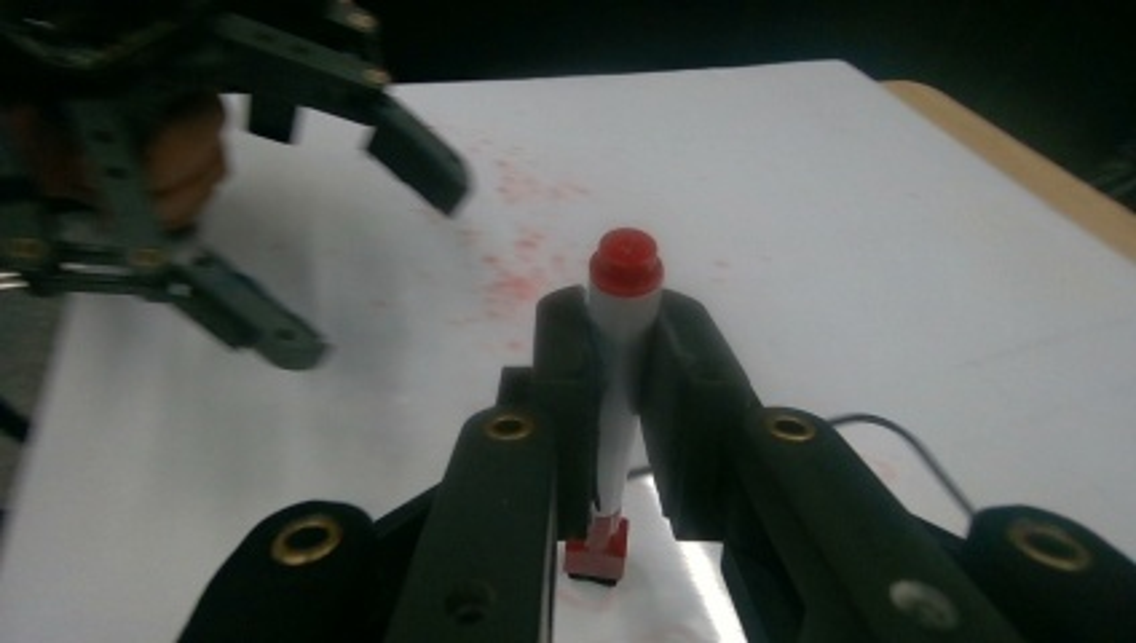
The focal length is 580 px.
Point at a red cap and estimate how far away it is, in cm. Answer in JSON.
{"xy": [625, 261], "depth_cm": 8.8}
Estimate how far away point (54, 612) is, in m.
0.150
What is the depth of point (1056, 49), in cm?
108.0
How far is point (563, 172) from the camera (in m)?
0.311
